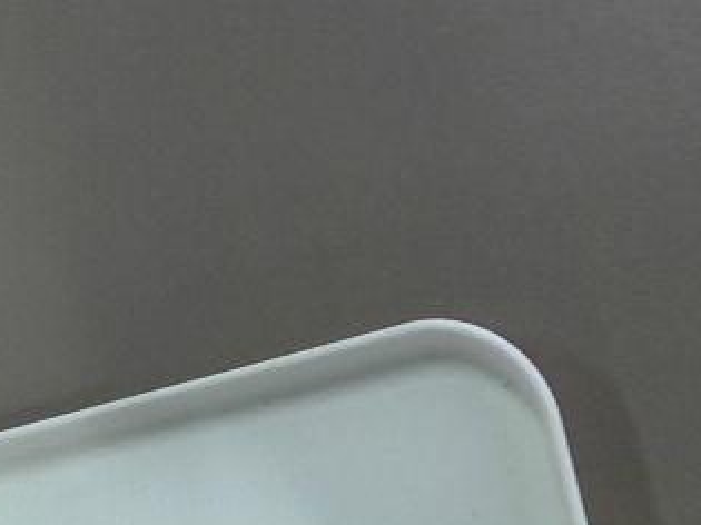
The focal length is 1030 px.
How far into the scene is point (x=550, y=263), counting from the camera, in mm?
It's roughly 279 mm from the lens.
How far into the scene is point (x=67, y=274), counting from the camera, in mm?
It's roughly 333 mm from the lens.
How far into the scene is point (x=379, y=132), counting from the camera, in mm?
It's roughly 303 mm from the lens.
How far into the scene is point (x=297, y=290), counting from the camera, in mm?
It's roughly 305 mm from the lens.
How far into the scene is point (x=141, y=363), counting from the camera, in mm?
It's roughly 320 mm from the lens.
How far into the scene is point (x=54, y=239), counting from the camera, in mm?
It's roughly 337 mm from the lens.
